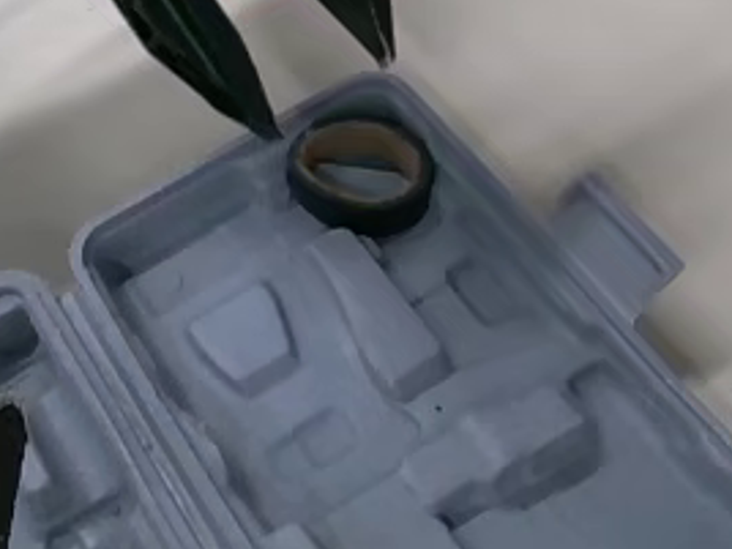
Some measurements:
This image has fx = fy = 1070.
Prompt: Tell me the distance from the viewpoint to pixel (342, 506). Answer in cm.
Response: About 28.8 centimetres.

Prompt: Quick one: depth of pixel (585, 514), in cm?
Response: About 28.3 centimetres.

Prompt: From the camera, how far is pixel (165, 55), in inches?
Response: About 11.7 inches.

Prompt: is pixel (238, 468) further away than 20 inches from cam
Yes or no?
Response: No.

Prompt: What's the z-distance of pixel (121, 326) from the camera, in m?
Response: About 0.312 metres.

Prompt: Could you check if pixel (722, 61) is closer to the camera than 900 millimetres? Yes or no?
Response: Yes.

